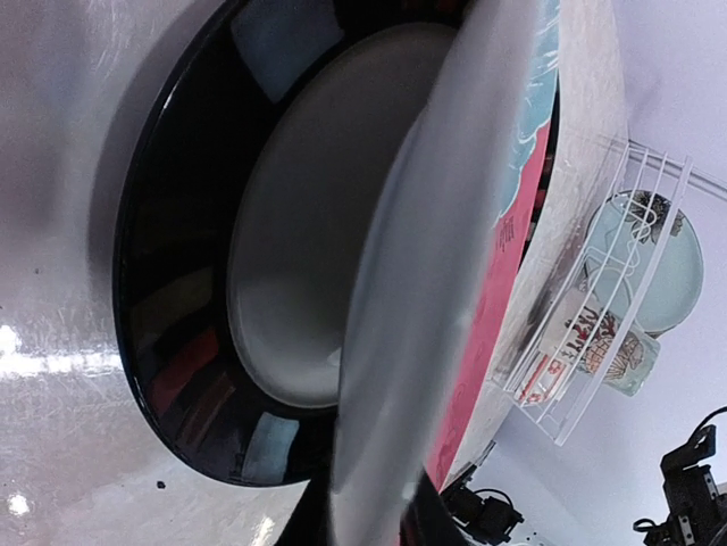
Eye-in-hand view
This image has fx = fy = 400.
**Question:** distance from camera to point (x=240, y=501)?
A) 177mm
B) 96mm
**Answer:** A

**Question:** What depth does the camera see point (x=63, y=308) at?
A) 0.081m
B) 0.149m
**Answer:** A

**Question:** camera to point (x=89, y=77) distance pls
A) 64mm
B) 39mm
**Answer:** A

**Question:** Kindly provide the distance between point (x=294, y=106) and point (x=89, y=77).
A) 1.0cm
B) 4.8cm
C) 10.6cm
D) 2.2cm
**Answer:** B

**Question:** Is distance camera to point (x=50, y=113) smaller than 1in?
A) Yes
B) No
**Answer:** B

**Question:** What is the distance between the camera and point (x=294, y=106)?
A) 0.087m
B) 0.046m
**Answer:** A

